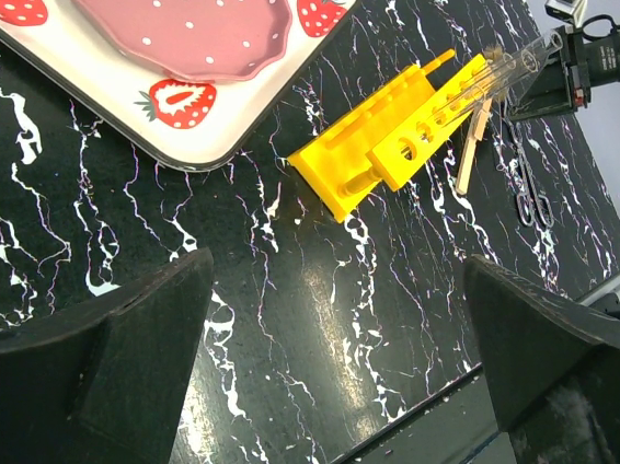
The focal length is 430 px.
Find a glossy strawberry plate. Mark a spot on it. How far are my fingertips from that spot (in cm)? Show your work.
Where the fingertips would meet: pixel (338, 260), depth ≈ 14.9 cm
Glossy strawberry plate: pixel (119, 20), depth ≈ 33.4 cm
Forward = object depth - fingertip depth = 33.4 - 14.9 = 18.5 cm
Right of the fingertips ≈ -17.5 cm
Down from the fingertips ≈ -16.6 cm
Straight-line distance = √(forward² + right² + down²) = √(18.5² + (-17.5)² + (-16.6)²) = 30.4 cm
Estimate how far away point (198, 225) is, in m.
0.336
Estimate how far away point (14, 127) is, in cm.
28.6
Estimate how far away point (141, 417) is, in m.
0.095
